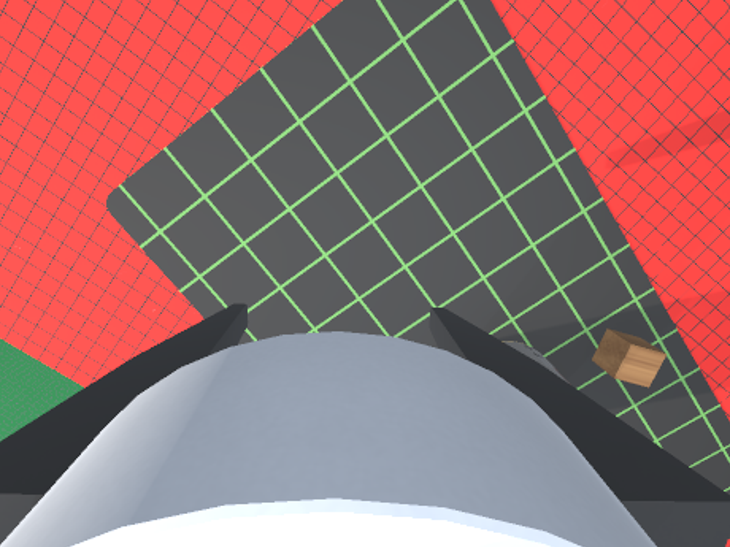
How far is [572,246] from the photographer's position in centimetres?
26.6

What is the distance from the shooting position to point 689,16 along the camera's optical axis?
0.753ft

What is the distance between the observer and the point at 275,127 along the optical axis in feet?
0.757

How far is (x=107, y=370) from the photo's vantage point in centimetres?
27.3

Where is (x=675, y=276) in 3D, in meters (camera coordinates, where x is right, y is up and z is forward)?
(0.209, -0.001, 0.279)

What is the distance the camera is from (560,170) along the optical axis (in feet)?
0.821

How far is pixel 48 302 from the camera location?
0.255 meters

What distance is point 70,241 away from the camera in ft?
0.800

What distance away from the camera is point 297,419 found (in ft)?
0.108
